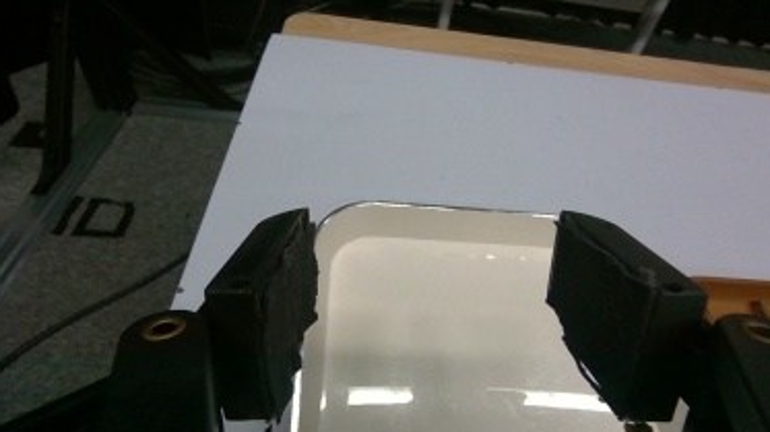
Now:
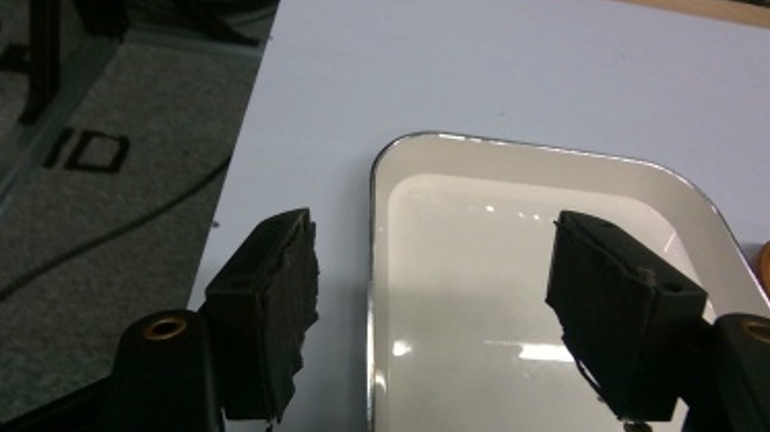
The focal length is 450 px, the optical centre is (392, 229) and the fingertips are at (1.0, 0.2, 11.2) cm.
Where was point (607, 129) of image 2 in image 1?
[543, 188]
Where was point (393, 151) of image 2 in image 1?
[336, 218]
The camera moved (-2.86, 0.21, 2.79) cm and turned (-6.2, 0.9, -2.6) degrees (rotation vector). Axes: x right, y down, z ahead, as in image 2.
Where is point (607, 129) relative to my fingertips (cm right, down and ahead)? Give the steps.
Match in image 1: (543, 188)
Lens distortion: small
Without the rotation = (543, 188) rotated by (6.2, -0.9, 2.6) degrees = (540, 145)
Shift in x = 540 - 607 = -67 px
Pixels from centre = 540 - 392 = 148 px
Depth = (focal length * move right - pixels from centre * move ahead) / shift = (450 * (-2.86) - 148 * 2.79) / (-67) = (-1287 - 412.92) / (-67) = -1699.92 / (-67) = 25.4 cm
Right of the camera ≈ 12.3 cm
Down from the camera ≈ -5.7 cm
From the fingertips = (right, down, depth) - fingertips = (12.3, -5.7, 25.4) - (1.0, 0.2, 11.2) = (11.3, -5.9, 14.2) cm
Would closing now pinch that exact spot? no
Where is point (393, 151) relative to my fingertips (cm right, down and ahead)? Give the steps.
Match in image 1: (336, 218)
Lens distortion: small
Without the rotation = (336, 218) rotated by (6.2, -0.9, 2.6) degrees = (330, 166)
Shift in x = 330 - 393 = -63 px
Pixels from centre = 330 - 392 = -62 px
Depth = (focal length * move right - pixels from centre * move ahead) / shift = (450 * (-2.86) - (-62) * 2.79) / (-63) = (-1287 - (-172.98)) / (-63) = -1114.02 / (-63) = 17.7 cm
Right of the camera = (x - centre x) * depth / focal length = (393 - 392) * 17.7 / 450 = 0.0 cm
Down from the camera = (y - centre y) * depth / focal length = (151 - 229) * 17.7 / 450 = -3.1 cm
From the fingertips = (right, down, depth) - fingertips = (0.0, -3.1, 17.7) - (1.0, 0.2, 11.2) = (-1.0, -3.3, 6.5) cm
Would closing now pinch that exact spot? no
